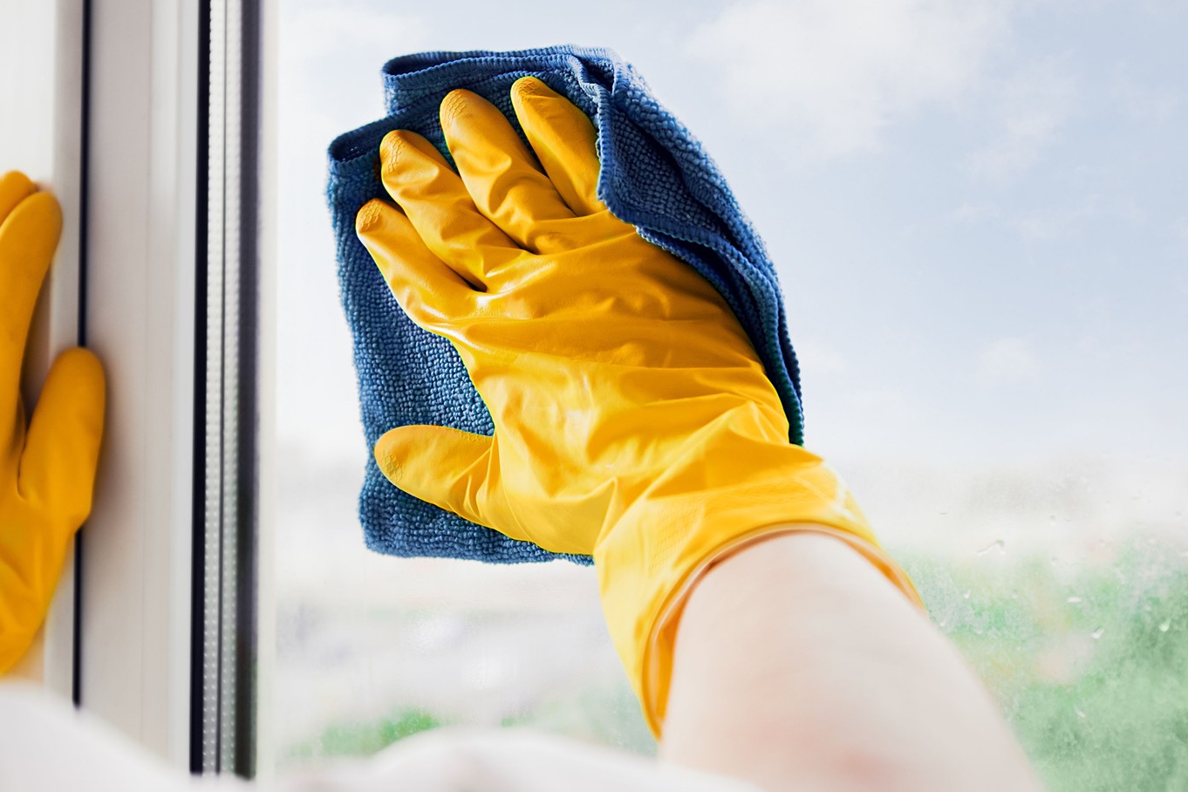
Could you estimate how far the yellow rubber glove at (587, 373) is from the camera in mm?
462
